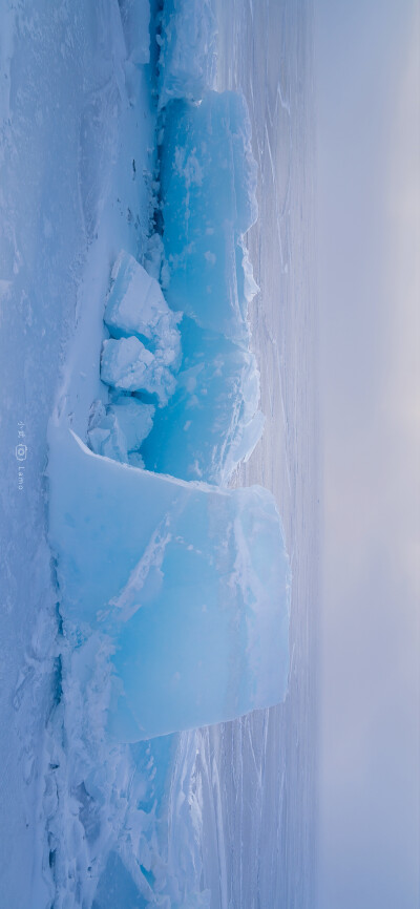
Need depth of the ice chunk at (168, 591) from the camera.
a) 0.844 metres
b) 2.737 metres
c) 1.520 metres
b
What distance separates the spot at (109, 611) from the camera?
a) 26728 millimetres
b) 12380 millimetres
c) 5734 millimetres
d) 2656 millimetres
d
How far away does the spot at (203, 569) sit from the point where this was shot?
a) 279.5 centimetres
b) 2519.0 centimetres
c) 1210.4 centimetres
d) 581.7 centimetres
a
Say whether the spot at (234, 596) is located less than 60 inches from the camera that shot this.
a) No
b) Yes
a
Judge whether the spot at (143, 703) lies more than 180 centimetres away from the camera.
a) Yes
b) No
a
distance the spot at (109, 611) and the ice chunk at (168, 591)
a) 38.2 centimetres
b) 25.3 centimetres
b
